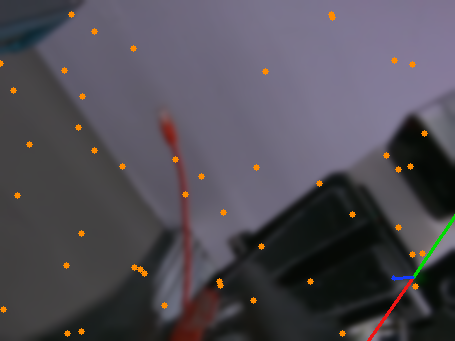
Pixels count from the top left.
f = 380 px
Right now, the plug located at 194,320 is 0.03 m from the gripper tips.
